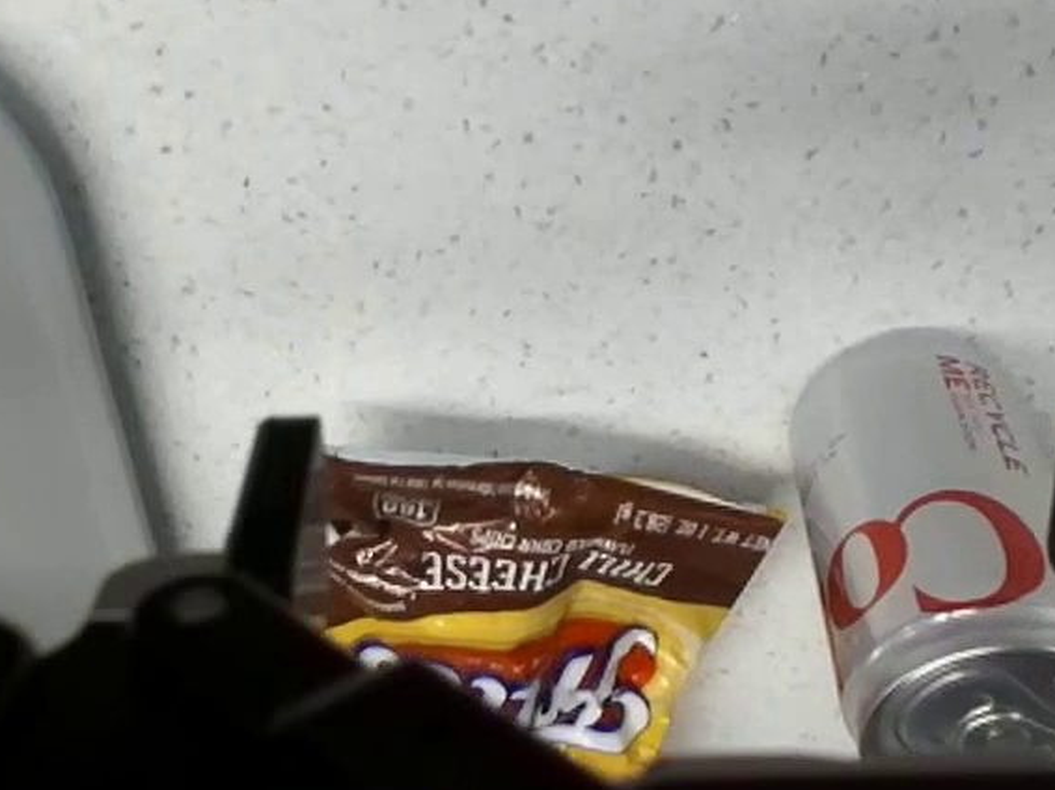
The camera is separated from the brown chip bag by 37.5 centimeters.
